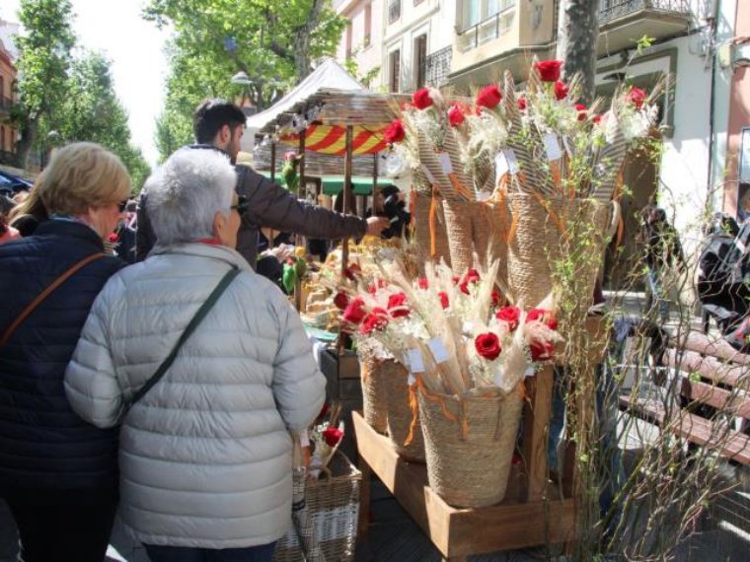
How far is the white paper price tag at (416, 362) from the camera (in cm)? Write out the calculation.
Endpoints: (412, 349), (417, 373)
True size ~ 7.4 cm
Size in pixels = sqrt((417 - 412)**2 + (373 - 349)**2) = 25 px
Focal length ~ 700 px
Distance = focal length * true size / size in pixels = 700 * 7.4 / 25 = 207.2 cm
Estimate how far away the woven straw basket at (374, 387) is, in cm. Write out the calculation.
Endpoints: (370, 354), (376, 431)
True size ~ 31.1 cm
Size in pixels = sqrt((376 - 370)**2 + (431 - 354)**2) = 77 px
Distance = focal length * true size / size in pixels = 700 * 31.1 / 77 = 282.7 cm
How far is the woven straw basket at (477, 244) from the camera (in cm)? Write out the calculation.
Endpoints: (443, 200), (506, 281)
True size ~ 36.8 cm
Size in pixels = sqrt((506 - 443)**2 + (281 - 200)**2) = 103 px
Distance = focal length * true size / size in pixels = 700 * 36.8 / 103 = 250.1 cm
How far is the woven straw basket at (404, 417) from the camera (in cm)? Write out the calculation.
Endpoints: (389, 360), (412, 461)
True size ~ 37.7 cm
Size in pixels = sqrt((412 - 389)**2 + (461 - 360)**2) = 104 px
Distance = focal length * true size / size in pixels = 700 * 37.7 / 104 = 253.8 cm
